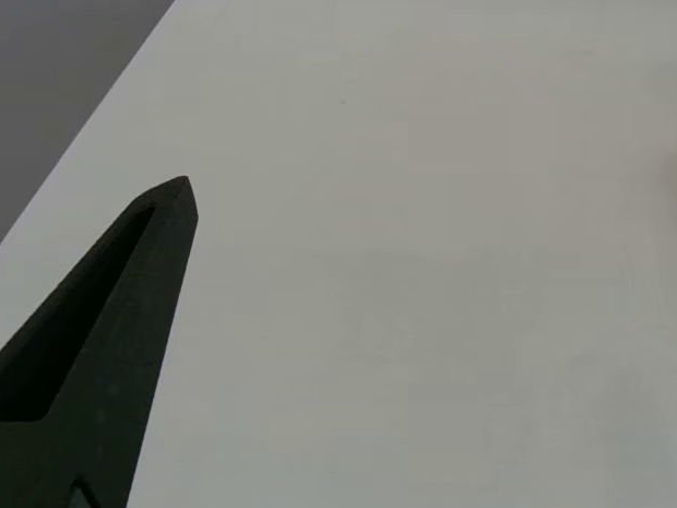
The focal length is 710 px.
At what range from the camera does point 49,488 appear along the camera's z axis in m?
0.072

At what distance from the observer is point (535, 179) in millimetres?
447

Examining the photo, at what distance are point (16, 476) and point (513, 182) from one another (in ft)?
1.337

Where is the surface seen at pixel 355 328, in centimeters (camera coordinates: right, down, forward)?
(1.0, 3.7, 36.1)

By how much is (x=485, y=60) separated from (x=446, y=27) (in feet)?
0.217

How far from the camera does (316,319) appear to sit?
0.366m

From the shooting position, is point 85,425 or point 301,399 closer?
point 85,425

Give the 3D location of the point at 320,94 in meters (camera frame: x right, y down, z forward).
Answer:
(-0.012, -0.120, 0.529)

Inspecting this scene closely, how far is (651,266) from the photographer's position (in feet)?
1.263

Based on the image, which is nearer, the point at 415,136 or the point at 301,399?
the point at 301,399

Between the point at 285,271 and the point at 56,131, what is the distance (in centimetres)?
59.4

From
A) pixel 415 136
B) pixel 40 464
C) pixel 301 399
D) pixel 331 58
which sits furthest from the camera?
pixel 331 58

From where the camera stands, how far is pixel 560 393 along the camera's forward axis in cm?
32.5

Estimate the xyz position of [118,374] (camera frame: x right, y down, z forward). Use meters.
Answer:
(-0.026, 0.014, 0.088)

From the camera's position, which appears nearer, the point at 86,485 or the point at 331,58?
the point at 86,485

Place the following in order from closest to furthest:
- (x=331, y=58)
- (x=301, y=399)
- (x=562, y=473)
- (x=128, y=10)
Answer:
(x=562, y=473), (x=301, y=399), (x=331, y=58), (x=128, y=10)

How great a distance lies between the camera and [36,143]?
0.894 m

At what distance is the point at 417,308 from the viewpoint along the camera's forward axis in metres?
0.369

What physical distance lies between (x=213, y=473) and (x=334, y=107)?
0.293 meters

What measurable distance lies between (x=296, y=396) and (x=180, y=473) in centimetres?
5.9

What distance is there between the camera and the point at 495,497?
0.950 ft

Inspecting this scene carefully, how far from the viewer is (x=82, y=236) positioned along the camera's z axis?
0.419 metres

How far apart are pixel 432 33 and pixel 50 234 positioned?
1.158 feet
